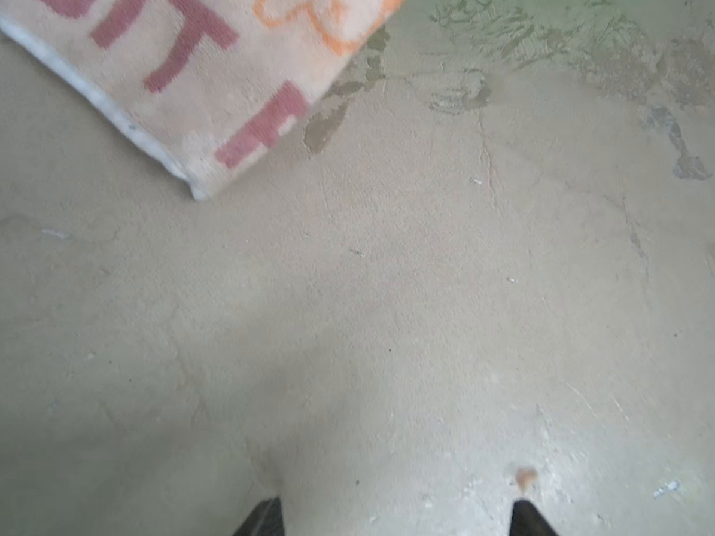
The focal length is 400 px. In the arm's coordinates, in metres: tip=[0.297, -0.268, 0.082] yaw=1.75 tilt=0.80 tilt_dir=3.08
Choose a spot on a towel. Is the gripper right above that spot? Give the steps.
Towel: pixel (201, 15)
Where the gripper would land: (349, 443)
Gap right in the image ≈ -0.067 m
Gap up in the image ≈ 0.148 m
Image right, in the arm's axes = (cos(yaw), sin(yaw)) = (cos(1.75), sin(1.75)) = (-0.178, 0.984)
Image up, in the arm's axes = (-sin(yaw), cos(yaw)) = (-0.984, -0.178)
Move = gap right × image right + gap up × image up = -0.067 × (-0.178, 0.984) + 0.148 × (-0.984, -0.178) = (-0.134, -0.092) m
Goal = tip + move = (0.297, -0.268) + (-0.134, -0.092) = (0.163, -0.360) m
Length of the move = √((-0.134)² + (-0.092)²) = 0.163 m
Lined up (within 0.02 m)? 0.163 ≥ 0.02, so no
